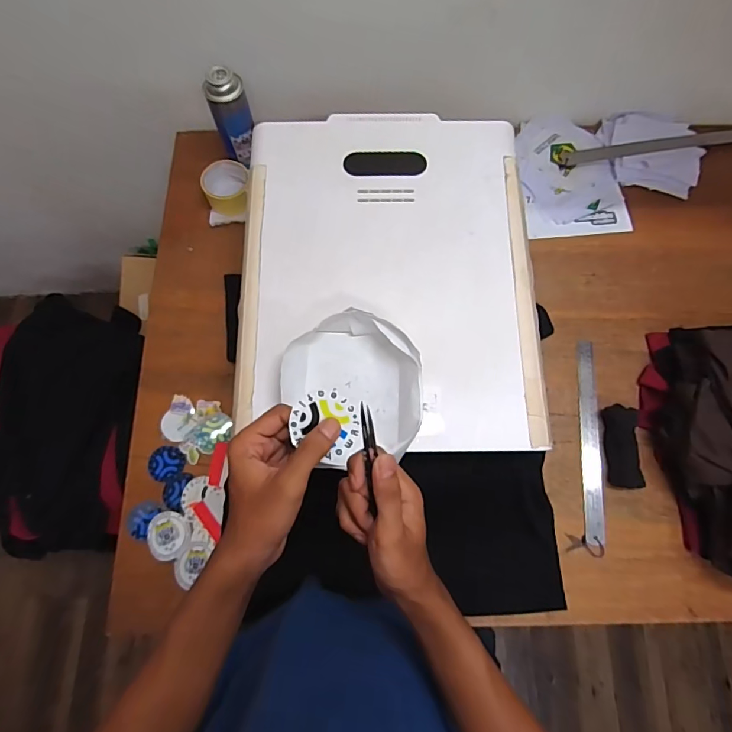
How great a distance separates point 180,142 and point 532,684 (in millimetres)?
1644

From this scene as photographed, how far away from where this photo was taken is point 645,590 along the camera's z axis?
65.3cm

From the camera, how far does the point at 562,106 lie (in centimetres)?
101.6

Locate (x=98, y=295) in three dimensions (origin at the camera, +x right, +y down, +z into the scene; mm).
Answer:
(-978, -256, 1626)

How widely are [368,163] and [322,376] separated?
33.3cm

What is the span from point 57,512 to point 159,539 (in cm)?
32.0

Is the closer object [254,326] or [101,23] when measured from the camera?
[254,326]

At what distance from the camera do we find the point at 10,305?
171.0cm

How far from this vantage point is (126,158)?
66.36 inches

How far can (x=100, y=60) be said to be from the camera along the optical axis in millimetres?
1452

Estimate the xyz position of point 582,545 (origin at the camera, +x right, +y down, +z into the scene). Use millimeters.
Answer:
(325, 269, 667)

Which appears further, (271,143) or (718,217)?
(718,217)

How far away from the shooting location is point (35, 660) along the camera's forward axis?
4.409 feet

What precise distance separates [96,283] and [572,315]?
1.866 m

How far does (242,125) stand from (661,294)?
31.34 inches

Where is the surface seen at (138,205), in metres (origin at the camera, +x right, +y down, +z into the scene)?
(-0.927, -0.655, 1.815)

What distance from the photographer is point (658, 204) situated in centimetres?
84.8

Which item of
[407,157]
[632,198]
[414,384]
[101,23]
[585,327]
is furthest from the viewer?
[101,23]

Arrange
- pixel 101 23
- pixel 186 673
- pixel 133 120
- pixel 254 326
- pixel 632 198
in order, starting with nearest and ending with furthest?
pixel 186 673 < pixel 254 326 < pixel 632 198 < pixel 101 23 < pixel 133 120

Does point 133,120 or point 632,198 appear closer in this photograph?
point 632,198

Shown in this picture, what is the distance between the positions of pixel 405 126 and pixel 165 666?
2.349ft

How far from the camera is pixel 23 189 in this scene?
59.76 inches

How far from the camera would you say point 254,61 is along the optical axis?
75.1 centimetres
